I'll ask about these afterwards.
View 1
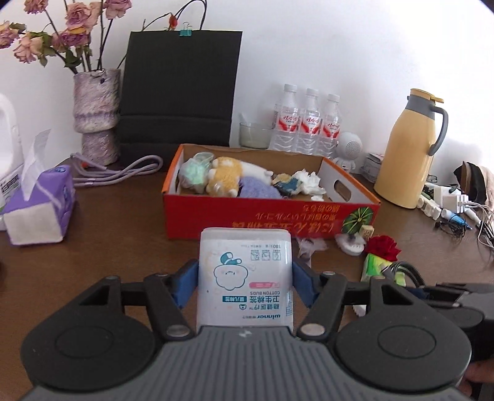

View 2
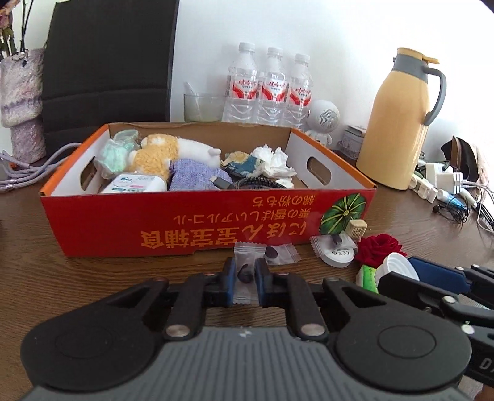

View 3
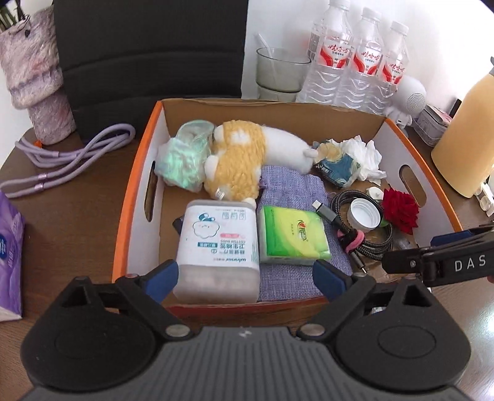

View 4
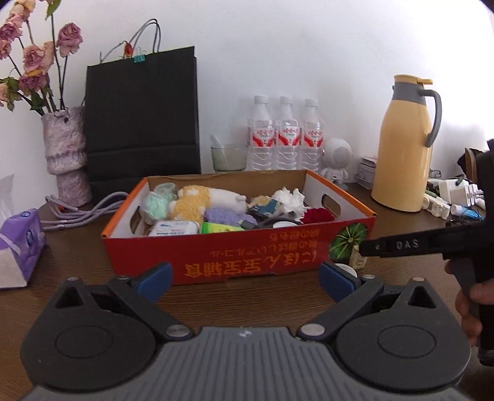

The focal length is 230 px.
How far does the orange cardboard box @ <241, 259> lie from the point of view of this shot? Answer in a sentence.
From the viewpoint of this photo, the orange cardboard box @ <241, 259> is 0.247 meters away.
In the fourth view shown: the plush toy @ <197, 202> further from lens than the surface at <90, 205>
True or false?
false
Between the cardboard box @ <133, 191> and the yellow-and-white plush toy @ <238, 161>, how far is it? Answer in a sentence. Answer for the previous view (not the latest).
distance from the yellow-and-white plush toy @ <238, 161> to the cardboard box @ <133, 191> is roughly 0.101 meters
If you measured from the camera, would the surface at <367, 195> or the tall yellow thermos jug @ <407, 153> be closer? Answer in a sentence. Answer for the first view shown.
For the surface at <367, 195> versus the tall yellow thermos jug @ <407, 153>, closer to the camera is the surface at <367, 195>.
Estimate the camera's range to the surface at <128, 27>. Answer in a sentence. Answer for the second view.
The surface at <128, 27> appears at a camera distance of 0.250 meters.
